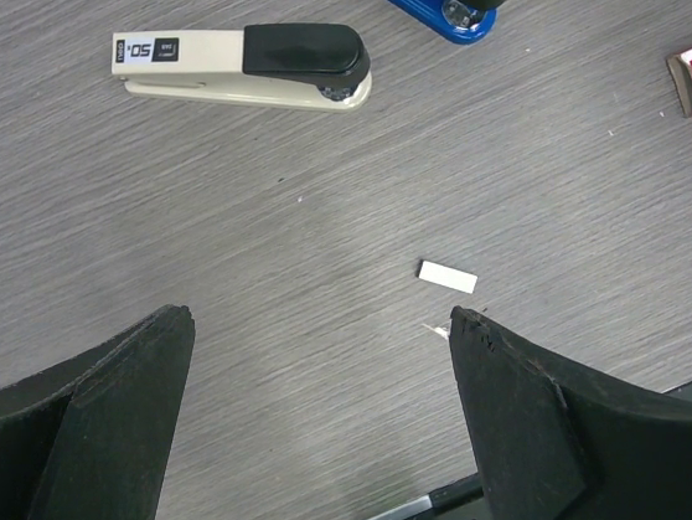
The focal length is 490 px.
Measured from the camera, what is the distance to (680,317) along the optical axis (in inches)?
12.87

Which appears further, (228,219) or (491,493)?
(228,219)

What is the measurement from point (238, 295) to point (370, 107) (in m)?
0.15

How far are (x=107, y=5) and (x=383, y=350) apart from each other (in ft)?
0.93

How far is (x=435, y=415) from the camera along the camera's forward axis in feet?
1.07

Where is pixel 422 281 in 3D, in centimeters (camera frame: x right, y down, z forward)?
(4.9, 1.4, 31.9)

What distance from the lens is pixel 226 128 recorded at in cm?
30.7

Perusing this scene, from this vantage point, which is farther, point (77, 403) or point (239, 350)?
point (239, 350)

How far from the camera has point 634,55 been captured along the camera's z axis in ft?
1.02

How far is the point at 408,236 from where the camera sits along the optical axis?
0.32 meters

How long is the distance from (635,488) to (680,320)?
0.32 m

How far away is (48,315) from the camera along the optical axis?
1.027 ft

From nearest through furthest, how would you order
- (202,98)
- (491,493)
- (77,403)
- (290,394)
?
(77,403), (491,493), (202,98), (290,394)

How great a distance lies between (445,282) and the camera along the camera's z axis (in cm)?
31.4

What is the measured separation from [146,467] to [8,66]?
30.7 centimetres

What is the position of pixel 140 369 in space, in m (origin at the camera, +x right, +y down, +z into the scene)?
(-0.045, 0.024, 0.104)

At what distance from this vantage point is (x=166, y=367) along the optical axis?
0.12 metres

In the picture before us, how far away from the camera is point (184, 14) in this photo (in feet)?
0.98

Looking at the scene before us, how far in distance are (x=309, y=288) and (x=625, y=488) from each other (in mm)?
260

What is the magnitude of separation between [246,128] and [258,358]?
149mm

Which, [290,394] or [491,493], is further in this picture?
[290,394]

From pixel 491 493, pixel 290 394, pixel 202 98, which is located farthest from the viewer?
pixel 290 394

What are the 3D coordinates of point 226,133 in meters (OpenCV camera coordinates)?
(-0.076, -0.081, 0.307)
